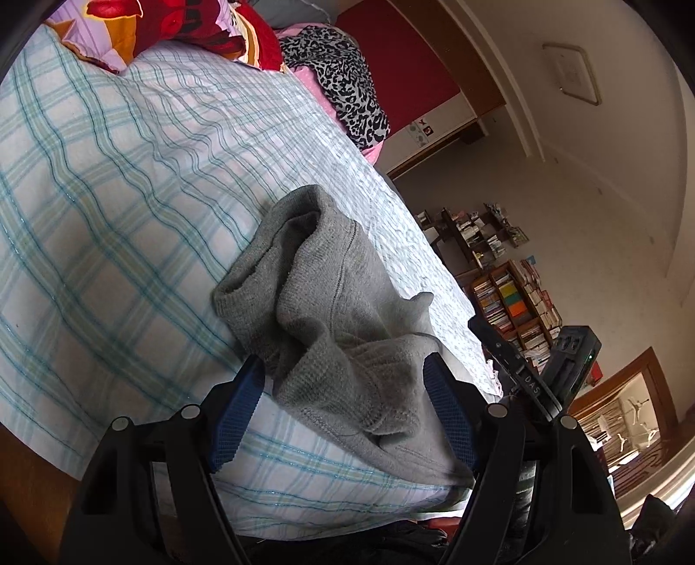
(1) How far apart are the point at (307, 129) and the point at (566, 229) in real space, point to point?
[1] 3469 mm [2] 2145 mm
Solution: [1] 3469 mm
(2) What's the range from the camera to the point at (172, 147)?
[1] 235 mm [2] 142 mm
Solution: [2] 142 mm
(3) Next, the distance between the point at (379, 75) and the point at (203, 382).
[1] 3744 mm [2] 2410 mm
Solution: [1] 3744 mm
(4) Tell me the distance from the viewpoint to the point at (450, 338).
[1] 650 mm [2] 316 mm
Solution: [1] 650 mm
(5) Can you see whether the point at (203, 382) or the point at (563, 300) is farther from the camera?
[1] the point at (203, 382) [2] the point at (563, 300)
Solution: [2] the point at (563, 300)
